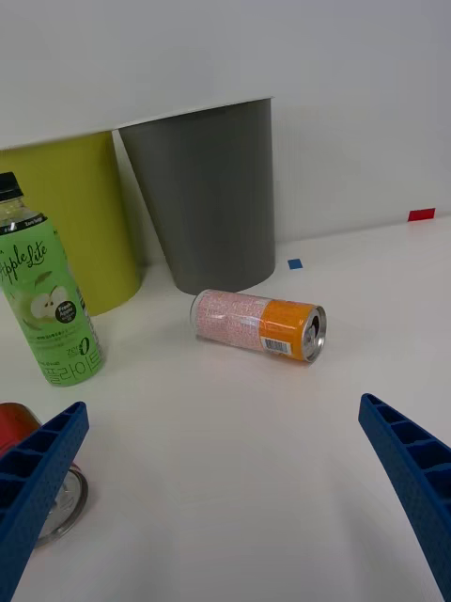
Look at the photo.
[request] Let me know the depth of pixel (x=371, y=561). Give it in m. Reply in plain English.
[reply] The distance between the camera and pixel (x=371, y=561) comes out to 0.191 meters.
[request] Estimate, in the real 3D scene, the distance from pixel (x=58, y=74) to pixel (x=26, y=67). Give it in m. Reply in plain English.
[reply] Pixel (x=58, y=74) and pixel (x=26, y=67) sit about 0.044 meters from each other.
[request] I need to know: is pixel (x=58, y=74) nearer the camera than pixel (x=279, y=516) is?
[reply] no
[request] Judge whether pixel (x=26, y=67) lies more than 0.7 meters away from the camera.
[reply] no
[request] What is the Euclidean distance between pixel (x=91, y=54) and pixel (x=116, y=332) (m)? Reply in plain English.
[reply] The vector from pixel (x=91, y=54) to pixel (x=116, y=332) has a length of 0.395 meters.
